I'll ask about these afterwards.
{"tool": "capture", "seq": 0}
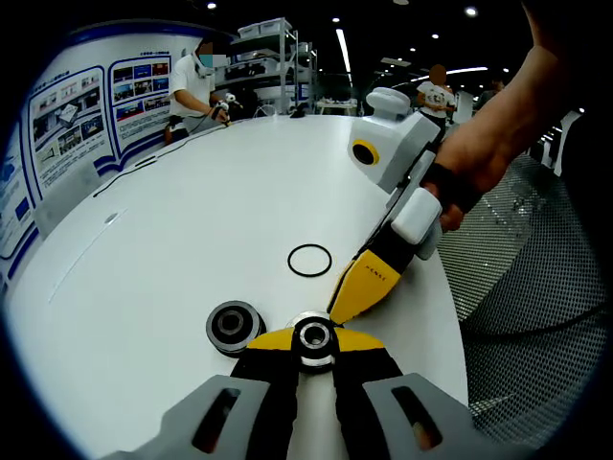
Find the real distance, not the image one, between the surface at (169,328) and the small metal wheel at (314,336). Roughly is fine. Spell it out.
Thirteen centimetres
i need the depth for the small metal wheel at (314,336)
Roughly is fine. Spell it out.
Twelve centimetres
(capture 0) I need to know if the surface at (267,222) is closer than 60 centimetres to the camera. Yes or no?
Yes
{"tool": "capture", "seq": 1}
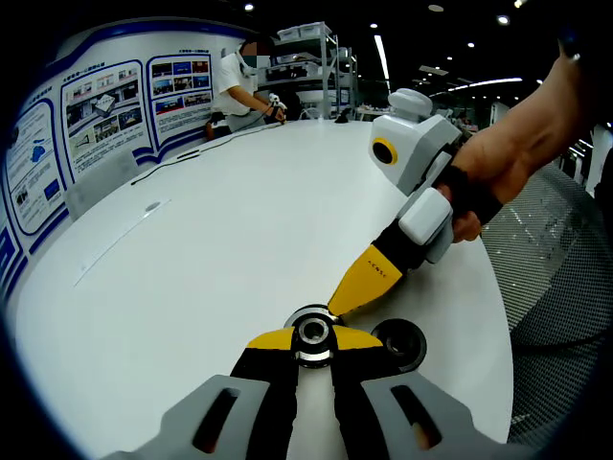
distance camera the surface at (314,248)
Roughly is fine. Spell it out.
Twenty-two centimetres
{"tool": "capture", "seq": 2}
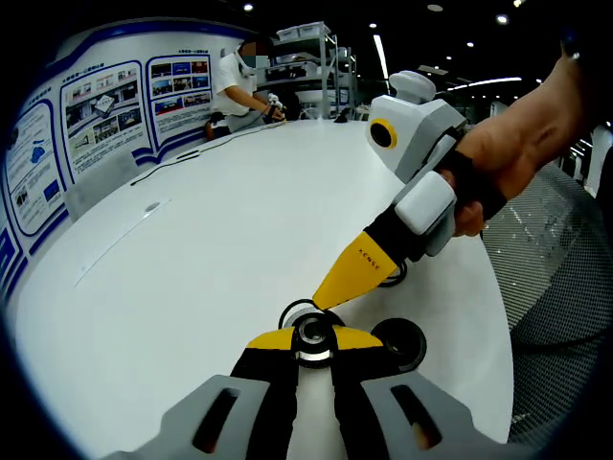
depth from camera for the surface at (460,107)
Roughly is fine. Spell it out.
Three hundred eighty-nine centimetres
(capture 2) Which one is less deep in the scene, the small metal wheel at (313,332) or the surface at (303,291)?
The small metal wheel at (313,332)
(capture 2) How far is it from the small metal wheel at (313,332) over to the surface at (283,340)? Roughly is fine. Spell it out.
Four centimetres
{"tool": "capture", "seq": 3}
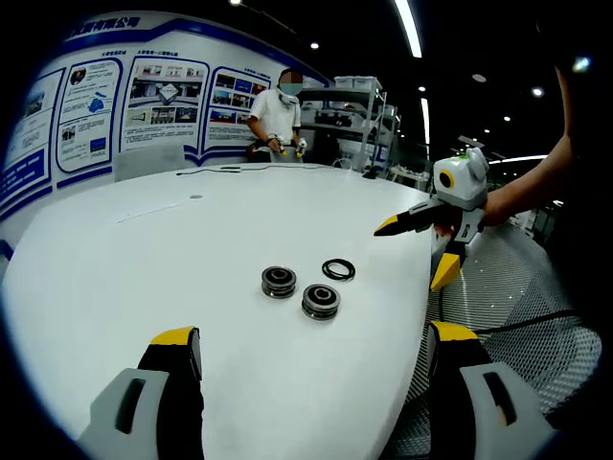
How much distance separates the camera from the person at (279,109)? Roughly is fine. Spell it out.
One hundred forty-one centimetres
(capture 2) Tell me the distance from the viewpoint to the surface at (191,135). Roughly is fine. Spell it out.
One hundred ninety-two centimetres
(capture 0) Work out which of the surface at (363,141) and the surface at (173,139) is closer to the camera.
The surface at (363,141)
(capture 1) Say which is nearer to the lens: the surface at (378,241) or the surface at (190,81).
The surface at (378,241)
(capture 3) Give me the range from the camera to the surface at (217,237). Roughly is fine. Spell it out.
Thirty-three centimetres
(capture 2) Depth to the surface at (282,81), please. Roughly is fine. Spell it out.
One hundred eighty-seven centimetres
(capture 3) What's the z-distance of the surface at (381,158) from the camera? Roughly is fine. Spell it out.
Three hundred fifty-six centimetres
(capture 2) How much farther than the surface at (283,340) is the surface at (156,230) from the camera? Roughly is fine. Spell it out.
Eighteen centimetres
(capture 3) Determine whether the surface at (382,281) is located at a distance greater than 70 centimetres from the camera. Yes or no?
No
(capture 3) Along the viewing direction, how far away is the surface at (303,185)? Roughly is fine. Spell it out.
Eighty-two centimetres
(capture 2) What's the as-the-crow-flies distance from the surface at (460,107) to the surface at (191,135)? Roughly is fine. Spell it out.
Six hundred seventy-three centimetres
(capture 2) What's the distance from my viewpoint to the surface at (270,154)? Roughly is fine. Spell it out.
Fifty-six centimetres
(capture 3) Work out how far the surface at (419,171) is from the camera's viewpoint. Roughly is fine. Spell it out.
Four hundred ninety-seven centimetres
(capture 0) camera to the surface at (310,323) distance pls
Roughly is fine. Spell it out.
Thirteen centimetres
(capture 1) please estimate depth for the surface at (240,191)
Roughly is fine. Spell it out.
Thirty-six centimetres
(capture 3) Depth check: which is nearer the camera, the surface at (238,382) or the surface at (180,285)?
The surface at (238,382)
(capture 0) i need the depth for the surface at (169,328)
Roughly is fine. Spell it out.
Thirteen centimetres
